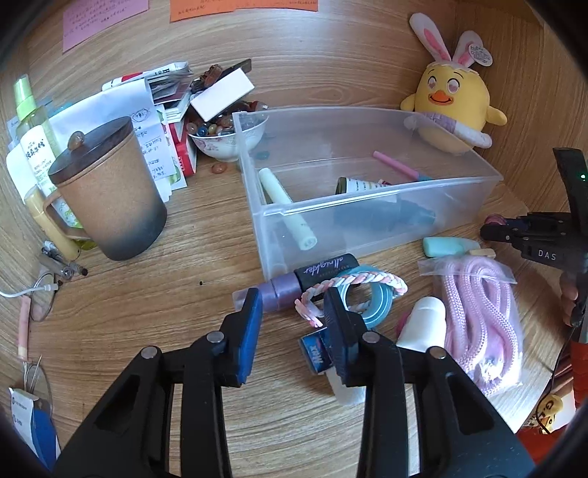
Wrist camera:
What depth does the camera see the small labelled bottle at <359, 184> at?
0.173 m.

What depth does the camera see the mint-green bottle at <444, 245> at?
0.175 m.

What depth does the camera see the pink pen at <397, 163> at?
0.264 m.

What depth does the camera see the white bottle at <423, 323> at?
0.110 m.

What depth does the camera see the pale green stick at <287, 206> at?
0.112 m.

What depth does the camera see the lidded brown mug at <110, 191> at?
0.126 m.

